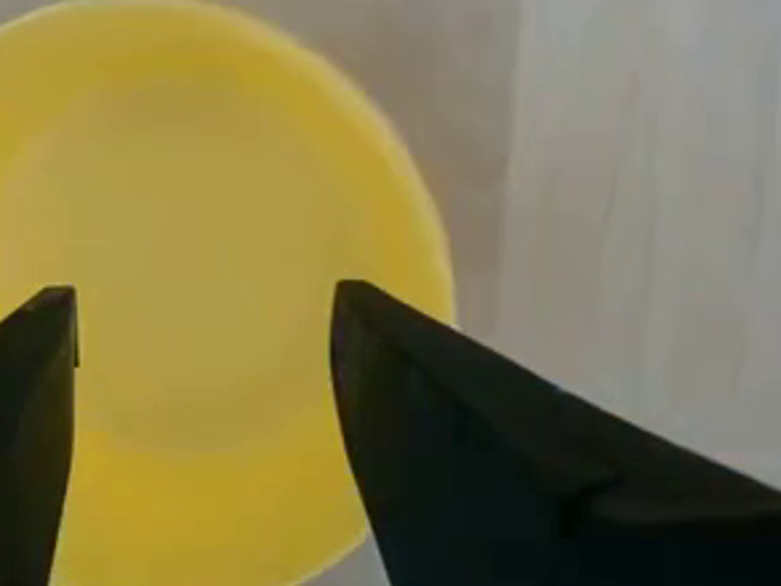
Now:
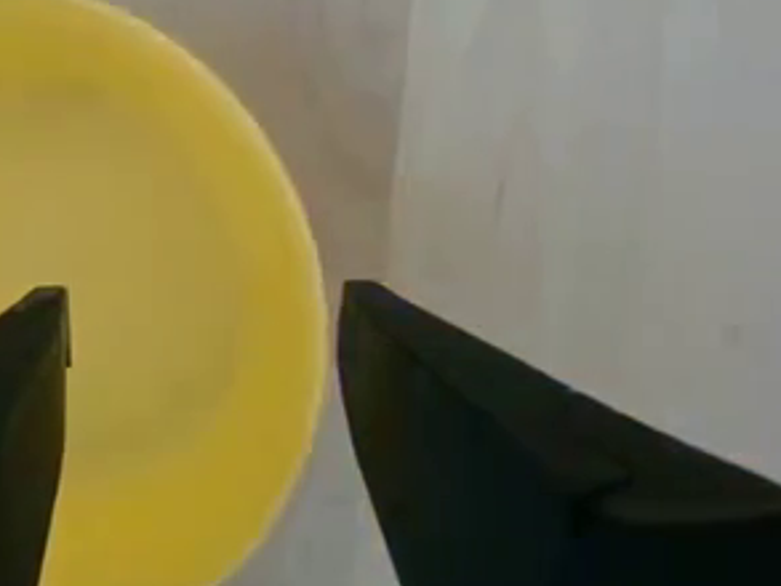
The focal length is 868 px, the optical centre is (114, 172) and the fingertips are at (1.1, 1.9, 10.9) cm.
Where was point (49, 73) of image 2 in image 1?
[169, 73]
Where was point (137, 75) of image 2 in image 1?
[258, 74]
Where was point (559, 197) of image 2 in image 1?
[675, 182]
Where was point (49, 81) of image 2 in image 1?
[168, 80]
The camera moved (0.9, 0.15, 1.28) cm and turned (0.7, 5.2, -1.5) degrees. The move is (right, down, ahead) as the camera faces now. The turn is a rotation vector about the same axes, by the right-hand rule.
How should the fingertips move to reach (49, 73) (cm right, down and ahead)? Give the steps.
Match in image 1: (169, 73)
Lens distortion: small
Without the rotation = (169, 73) rotated by (-0.7, -5.2, 1.5) degrees = (93, 84)
Parallax in x = 93 − 49 = 44 px
Pixels from centre = 93 − 114 = -21 px
Depth = (focal length × move right − pixels from centre × move ahead) ÷ parallax = (868 × 0.9 − (-21) × 1.28) ÷ 44 = (781.2 − (-26.88)) ÷ 44 = 808.08 ÷ 44 = 18.4 cm
Right of the camera = (x − centre x) × depth ÷ focal length = (49 − 114) × 18.4 ÷ 868 = -1.4 cm
Down from the camera = (y − centre y) × depth ÷ focal length = (73 − 172) × 18.4 ÷ 868 = -2.1 cm
From the fingertips = (right, down, depth) − fingertips = (-1.4, -2.1, 18.4) − (1.1, 1.9, 10.9) = (-2.5, -4.0, 7.5) cm
If I closed now, would that point be between the fingertips? no
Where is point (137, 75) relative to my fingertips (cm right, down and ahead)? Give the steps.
Match in image 1: (258, 74)
Lens distortion: small
Without the rotation = (258, 74) rotated by (-0.7, -5.2, 1.5) degrees = (180, 88)
Parallax in x = 180 − 137 = 43 px
Pixels from centre = 180 − 114 = 66 px
Depth = (focal length × move right − pixels from centre × move ahead) ÷ parallax = (868 × 0.9 − 66 × 1.28) ÷ 43 = (781.2 − 84.48) ÷ 43 = 696.72 ÷ 43 = 16.2 cm
Right of the camera = (x − centre x) × depth ÷ focal length = (137 − 114) × 16.2 ÷ 868 = 0.4 cm
Down from the camera = (y − centre y) × depth ÷ focal length = (75 − 172) × 16.2 ÷ 868 = -1.8 cm
From the fingertips = (right, down, depth) − fingertips = (0.4, -1.8, 16.2) − (1.1, 1.9, 10.9) = (-0.7, -3.7, 5.3) cm
If I closed now, would that point be between the fingertips? no
